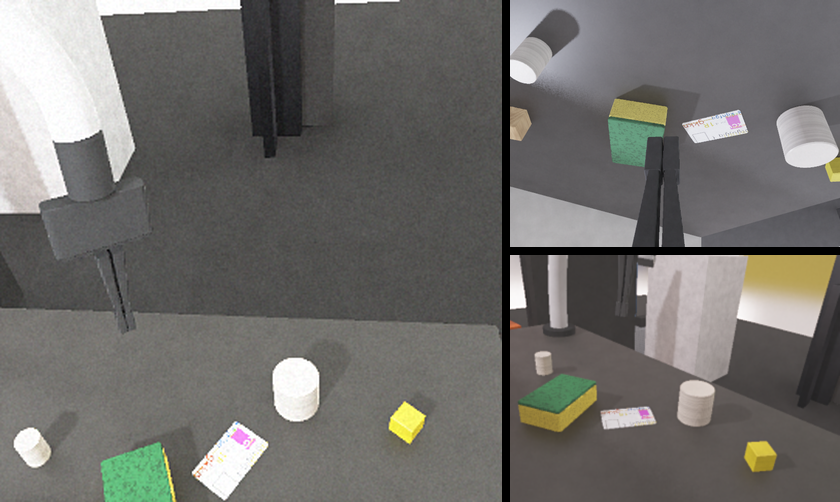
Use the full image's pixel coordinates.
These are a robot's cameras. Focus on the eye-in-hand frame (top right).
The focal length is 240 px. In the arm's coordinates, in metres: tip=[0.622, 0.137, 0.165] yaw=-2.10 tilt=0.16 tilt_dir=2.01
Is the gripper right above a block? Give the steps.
Block: at (834, 169)
Where the gripper would land: (677, 36)
Gap right in the image: about 0.247 m
Gap up in the image: about -0.212 m
Image right, in the arm's axes = (cos(yaw), sin(yaw)) = (cos(-2.10), sin(-2.10)) = (-0.505, -0.863)
Image up, in the arm's axes = (-sin(yaw), cos(yaw)) = (0.863, -0.505)
Move = gap right * image right + gap up * image up = 0.247 * (-0.505, -0.863) + (-0.212) * (0.863, -0.505) = (-0.308, -0.106) m
New position = tip + move = (0.622, 0.137) + (-0.308, -0.106) = (0.314, 0.031) m
Distance to move = sqrt((-0.308)^2 + (-0.106)^2) = 0.326 m
Lined up (within 0.02 m)? 0.326 >= 0.02, so no
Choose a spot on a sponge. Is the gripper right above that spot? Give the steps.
Sponge: at (633, 130)
Where the gripper would land: (677, 36)
Gap right in the image: about -0.056 m
Gap up in the image: about -0.110 m
Image right, in the arm's axes = (cos(yaw), sin(yaw)) = (cos(-2.10), sin(-2.10)) = (-0.505, -0.863)
Image up, in the arm's axes = (-sin(yaw), cos(yaw)) = (0.863, -0.505)
Move = gap right * image right + gap up * image up = -0.056 * (-0.505, -0.863) + (-0.110) * (0.863, -0.505) = (-0.067, 0.104) m
New position = tip + move = (0.622, 0.137) + (-0.067, 0.104) = (0.555, 0.241) m
Distance to move = sqrt((-0.067)^2 + 0.104^2) = 0.124 m
Lined up (within 0.02 m)? 0.124 >= 0.02, so no
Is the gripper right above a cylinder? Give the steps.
Cylinder: at (529, 60)
Where the gripper would land: (677, 36)
Gap right in the image: about -0.147 m
Gap up in the image: about -0.008 m
Image right, in the arm's axes = (cos(yaw), sin(yaw)) = (cos(-2.10), sin(-2.10)) = (-0.505, -0.863)
Image up, in the arm's axes = (-sin(yaw), cos(yaw)) = (0.863, -0.505)
Move = gap right * image right + gap up * image up = -0.147 * (-0.505, -0.863) + (-0.008) * (0.863, -0.505) = (0.067, 0.131) m
New position = tip + move = (0.622, 0.137) + (0.067, 0.131) = (0.689, 0.268) m
Distance to move = sqrt(0.067^2 + 0.131^2) = 0.147 m
Lined up (within 0.02 m)? 0.147 >= 0.02, so no
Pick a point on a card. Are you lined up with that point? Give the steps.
Card: at (716, 126)
Where the gripper would land: (677, 36)
Gap right in the image: about 0.055 m
Gap up in the image: about -0.144 m
Image right, in the arm's axes = (cos(yaw), sin(yaw)) = (cos(-2.10), sin(-2.10)) = (-0.505, -0.863)
Image up, in the arm's axes = (-sin(yaw), cos(yaw)) = (0.863, -0.505)
Move = gap right * image right + gap up * image up = 0.055 * (-0.505, -0.863) + (-0.144) * (0.863, -0.505) = (-0.152, 0.025) m
New position = tip + move = (0.622, 0.137) + (-0.152, 0.025) = (0.470, 0.162) m
Distance to move = sqrt((-0.152)^2 + 0.025^2) = 0.154 m
Lined up (within 0.02 m)? 0.154 >= 0.02, so no
